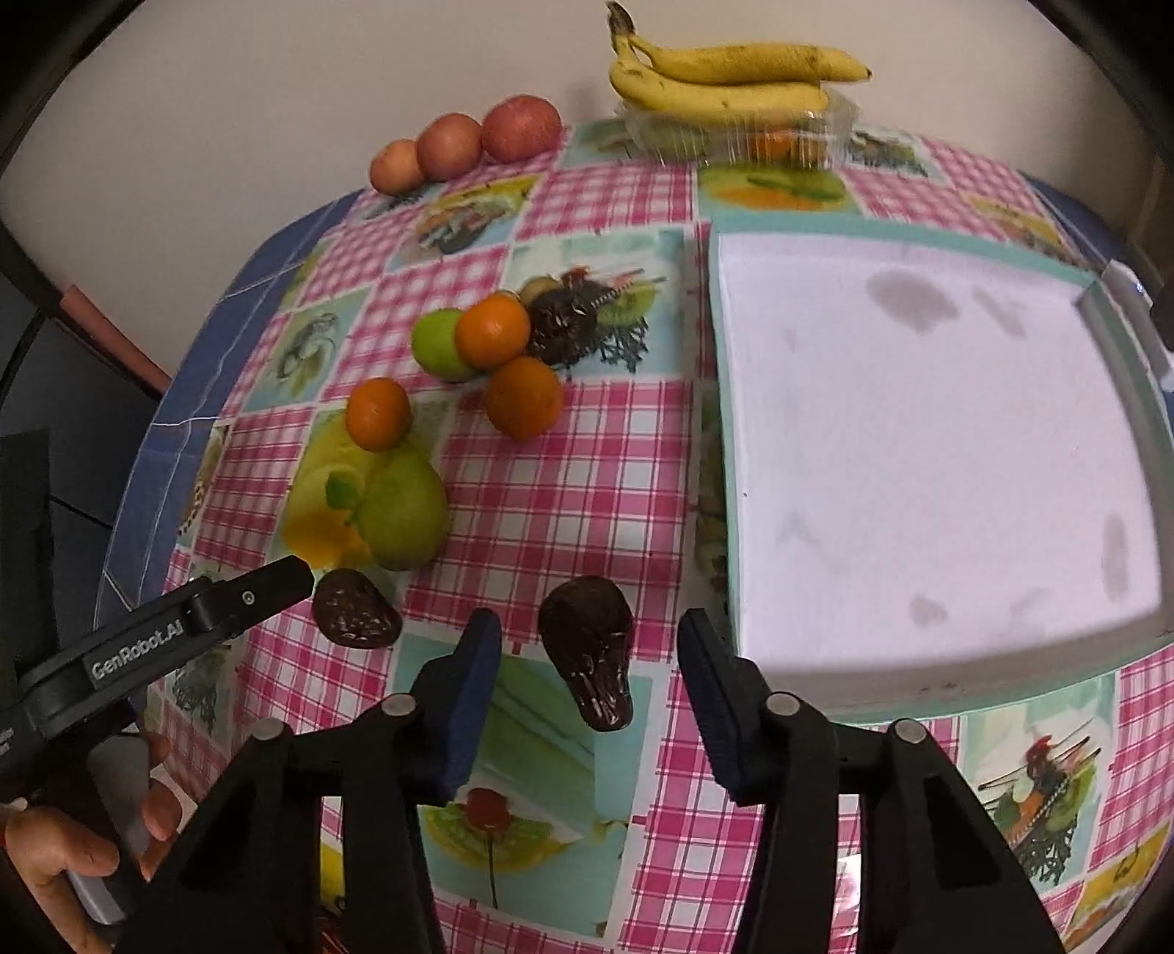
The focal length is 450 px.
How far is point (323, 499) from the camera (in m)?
0.237
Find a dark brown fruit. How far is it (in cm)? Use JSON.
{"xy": [591, 661], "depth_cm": 13.9}
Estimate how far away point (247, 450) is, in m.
0.284
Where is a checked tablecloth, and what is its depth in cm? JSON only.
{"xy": [580, 470], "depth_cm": 19.9}
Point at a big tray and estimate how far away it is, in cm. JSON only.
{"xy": [732, 440], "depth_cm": 15.2}
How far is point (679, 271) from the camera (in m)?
0.230
